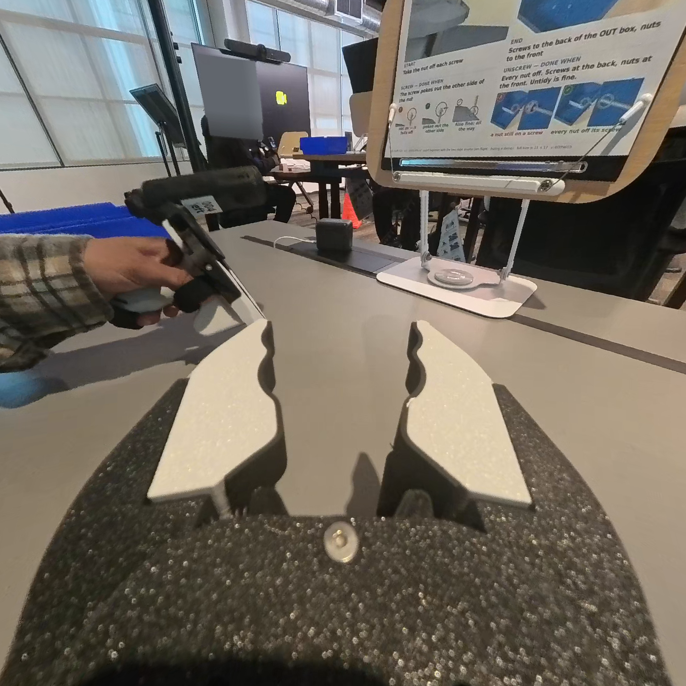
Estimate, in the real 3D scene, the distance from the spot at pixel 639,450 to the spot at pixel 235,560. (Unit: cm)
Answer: 30.6 cm
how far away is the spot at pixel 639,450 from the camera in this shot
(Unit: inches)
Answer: 8.7 in
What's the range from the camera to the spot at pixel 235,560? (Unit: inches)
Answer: 1.8 in
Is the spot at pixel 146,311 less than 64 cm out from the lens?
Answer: Yes
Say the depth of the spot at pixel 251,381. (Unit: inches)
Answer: 3.5 in
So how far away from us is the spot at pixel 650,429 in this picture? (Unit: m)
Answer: 0.238 m
